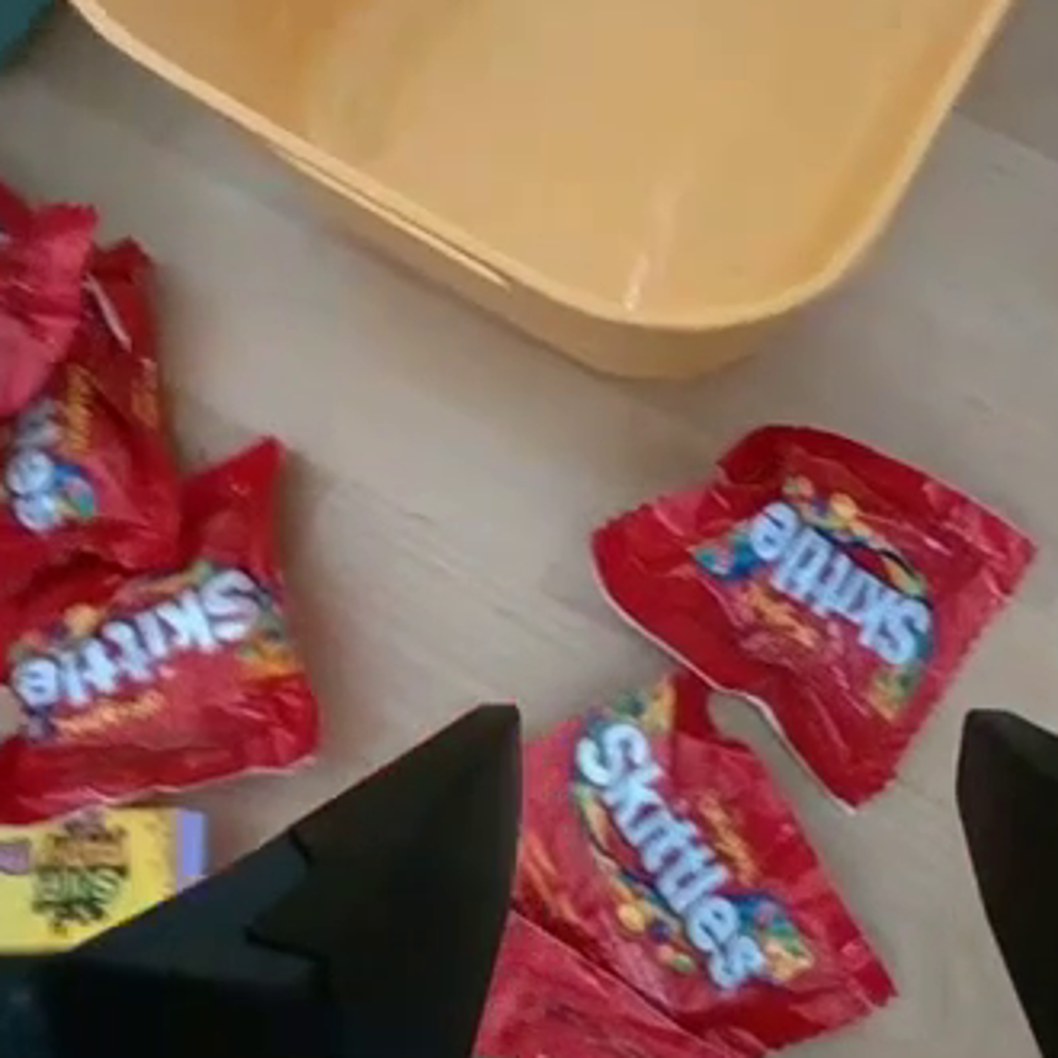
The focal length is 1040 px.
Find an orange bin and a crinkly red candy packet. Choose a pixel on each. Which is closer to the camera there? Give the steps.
Orange bin: at (620, 149), depth ≈ 23.2 cm
Crinkly red candy packet: at (668, 870), depth ≈ 20.8 cm
Comparison: 20.8 < 23.2
Answer: crinkly red candy packet
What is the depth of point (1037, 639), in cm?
22.3
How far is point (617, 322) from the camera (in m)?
0.151
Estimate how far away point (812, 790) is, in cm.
22.0
